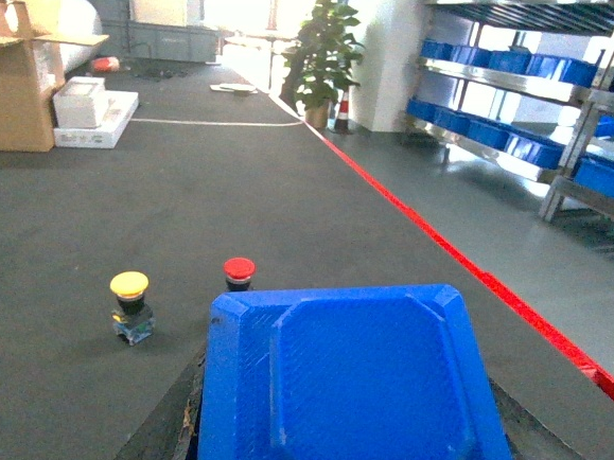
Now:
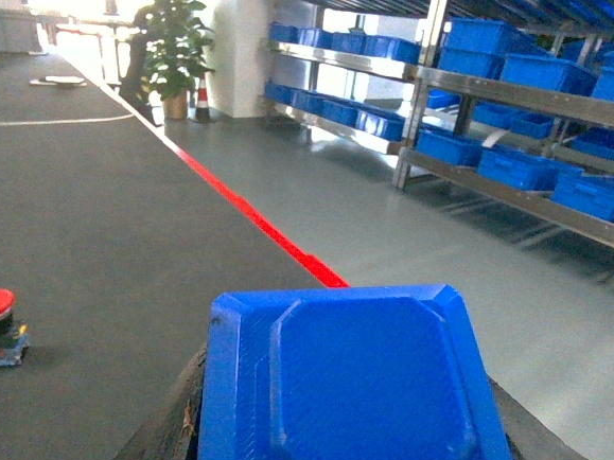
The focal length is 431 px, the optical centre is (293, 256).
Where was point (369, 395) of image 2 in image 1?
on the gripper
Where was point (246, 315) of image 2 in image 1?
on the gripper
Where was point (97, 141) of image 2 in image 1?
[274, 143]
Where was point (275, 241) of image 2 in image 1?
[450, 253]
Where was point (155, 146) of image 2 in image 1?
[325, 153]
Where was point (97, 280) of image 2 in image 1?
[294, 265]
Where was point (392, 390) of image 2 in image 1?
on the gripper
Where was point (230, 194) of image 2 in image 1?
[401, 204]
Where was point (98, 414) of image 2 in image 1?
hidden
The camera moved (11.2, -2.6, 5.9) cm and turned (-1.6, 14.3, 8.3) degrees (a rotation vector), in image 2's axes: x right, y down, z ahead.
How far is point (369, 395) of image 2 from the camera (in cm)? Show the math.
Match in image 1: it moves with the camera, so can't triangulate
Estimated depth ≈ 6.4 cm
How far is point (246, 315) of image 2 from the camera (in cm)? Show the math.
Match in image 1: it moves with the camera, so can't triangulate
Estimated depth ≈ 7.1 cm
